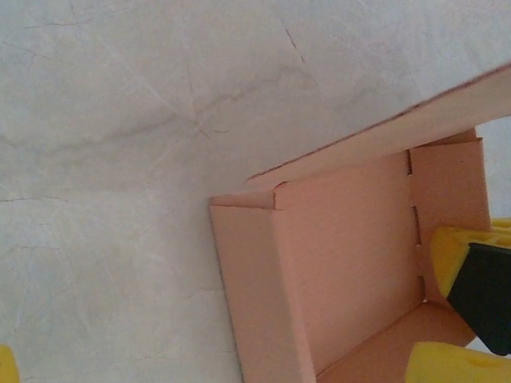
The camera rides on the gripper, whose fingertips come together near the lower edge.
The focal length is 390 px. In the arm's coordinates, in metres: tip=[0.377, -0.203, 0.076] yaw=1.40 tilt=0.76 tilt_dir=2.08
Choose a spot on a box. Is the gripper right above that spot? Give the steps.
Box: at (334, 295)
Going straight down, the gripper lands at: (116, 317)
Offset right in the image ≈ 0.114 m
Offset up in the image ≈ -0.007 m (measured parallel to the ground, though from here the point appears above the landing spot)
Image right, in the arm's axes = (cos(yaw), sin(yaw)) = (cos(1.40), sin(1.40)) = (0.170, 0.985)
Image up, in the arm's axes = (-sin(yaw), cos(yaw)) = (-0.985, 0.170)
Move = offset right * image right + offset up * image up = 0.114 * (0.170, 0.985) + (-0.007) * (-0.985, 0.170) = (0.026, 0.111) m
Goal = tip + move = (0.377, -0.203) + (0.026, 0.111) = (0.403, -0.092) m
Distance to move = sqrt(0.026^2 + 0.111^2) = 0.114 m
Lined up (within 0.02 m)? 0.114 >= 0.02, so no
